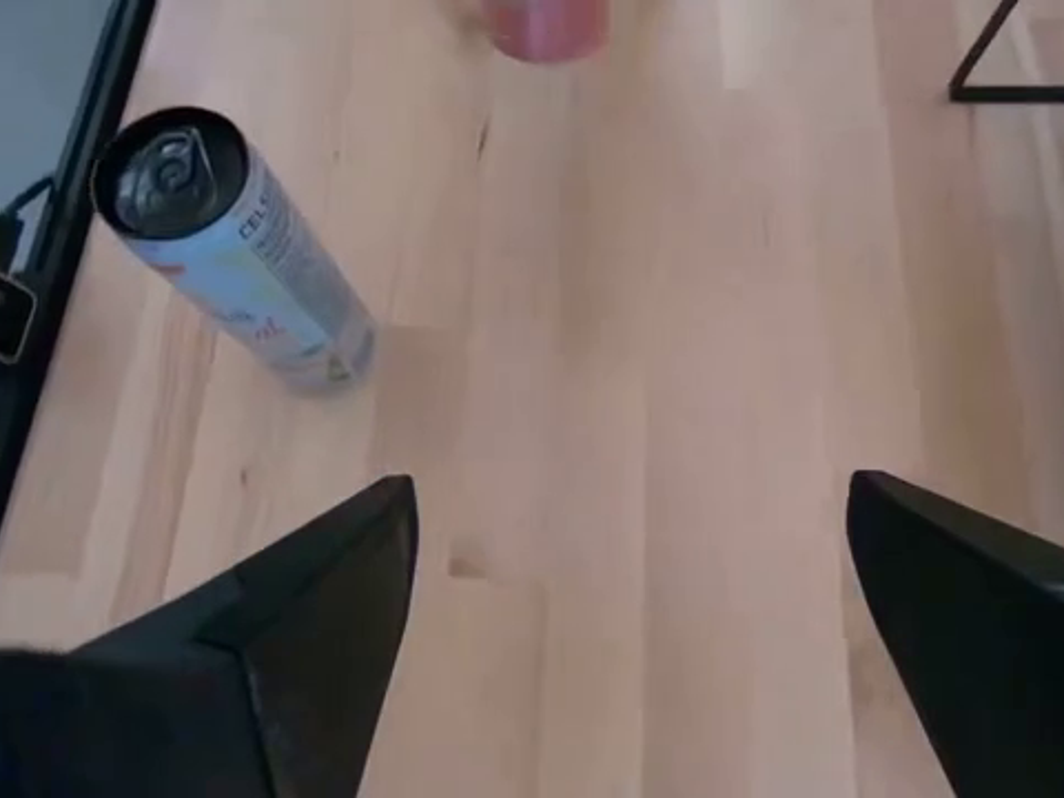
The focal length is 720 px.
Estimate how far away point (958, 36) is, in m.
0.441
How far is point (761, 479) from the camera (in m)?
0.356
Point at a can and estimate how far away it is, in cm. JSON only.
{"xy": [198, 211], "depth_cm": 23.9}
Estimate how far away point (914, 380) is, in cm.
36.9
